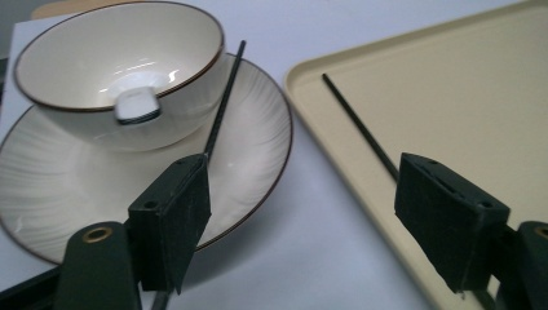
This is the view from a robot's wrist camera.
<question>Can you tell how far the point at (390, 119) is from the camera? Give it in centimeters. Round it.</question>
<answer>The depth is 23cm.</answer>
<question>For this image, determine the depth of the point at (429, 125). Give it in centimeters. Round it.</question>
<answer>About 22cm.</answer>
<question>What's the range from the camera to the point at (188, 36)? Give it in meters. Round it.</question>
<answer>Estimated at 0.20m.</answer>
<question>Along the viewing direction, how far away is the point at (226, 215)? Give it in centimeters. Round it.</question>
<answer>Roughly 17cm.</answer>
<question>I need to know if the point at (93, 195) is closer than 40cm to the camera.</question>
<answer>Yes</answer>
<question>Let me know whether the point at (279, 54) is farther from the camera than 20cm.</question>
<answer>Yes</answer>
